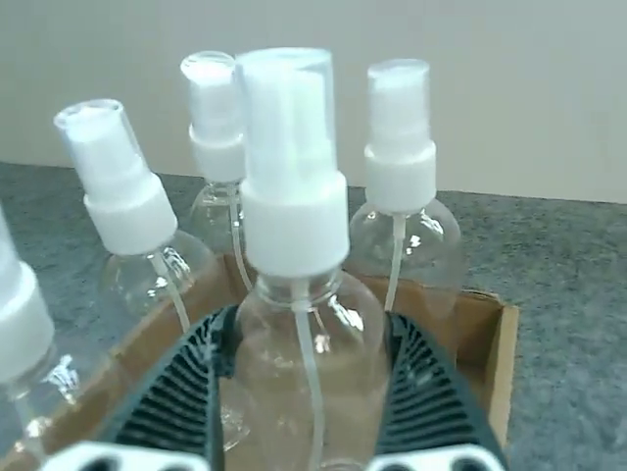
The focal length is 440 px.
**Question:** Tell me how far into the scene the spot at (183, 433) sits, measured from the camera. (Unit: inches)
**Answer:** 3.3 in.

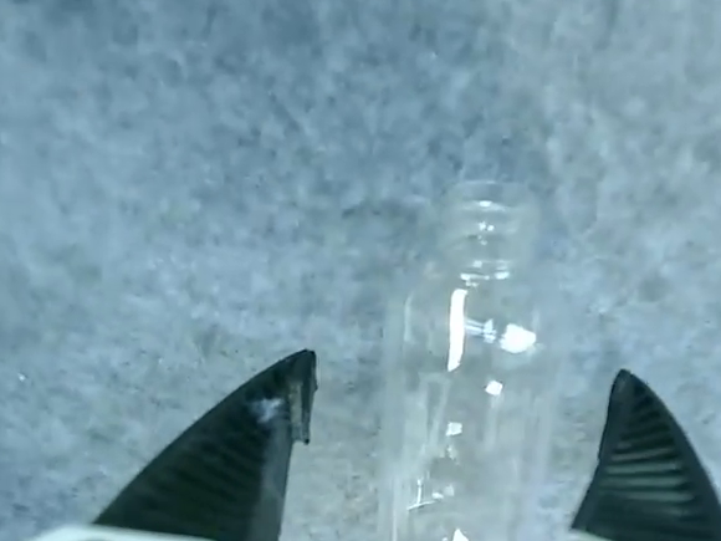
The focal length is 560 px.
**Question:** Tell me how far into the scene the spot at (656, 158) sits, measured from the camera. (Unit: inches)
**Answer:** 5.0 in.

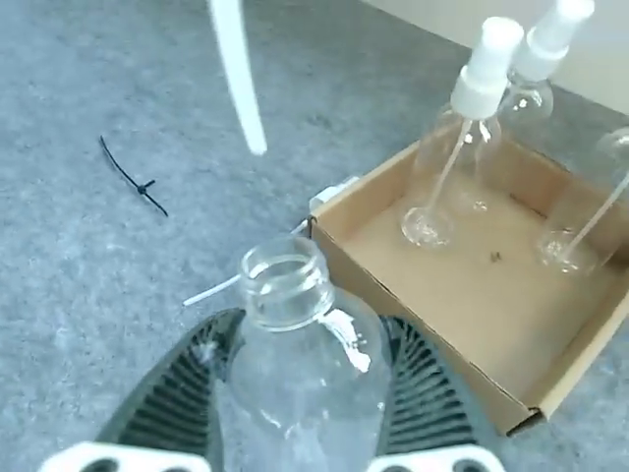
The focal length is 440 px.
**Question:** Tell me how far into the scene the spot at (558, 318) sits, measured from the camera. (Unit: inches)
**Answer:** 10.3 in.

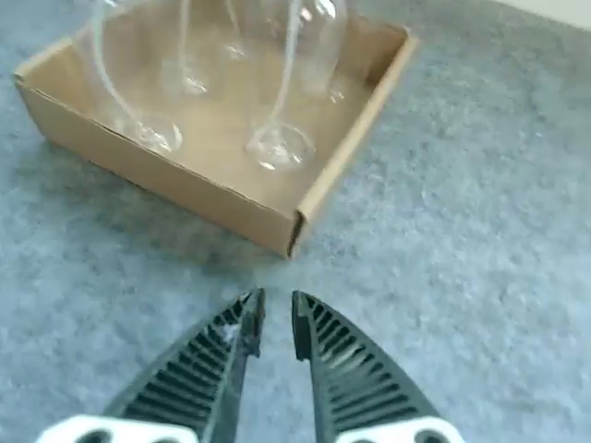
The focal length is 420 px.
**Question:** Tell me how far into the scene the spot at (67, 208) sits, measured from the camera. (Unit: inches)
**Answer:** 7.9 in.

